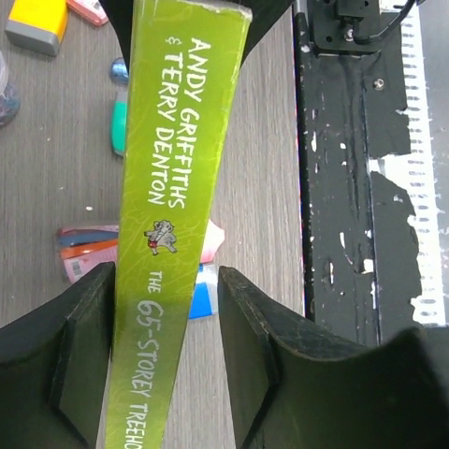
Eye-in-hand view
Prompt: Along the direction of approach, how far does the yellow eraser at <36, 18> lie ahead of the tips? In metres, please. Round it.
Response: 0.27 metres.

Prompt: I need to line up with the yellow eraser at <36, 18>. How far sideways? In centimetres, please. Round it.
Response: 11 centimetres to the left.

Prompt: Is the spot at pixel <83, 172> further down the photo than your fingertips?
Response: No.

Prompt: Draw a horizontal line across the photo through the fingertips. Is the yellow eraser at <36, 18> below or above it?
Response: Above.

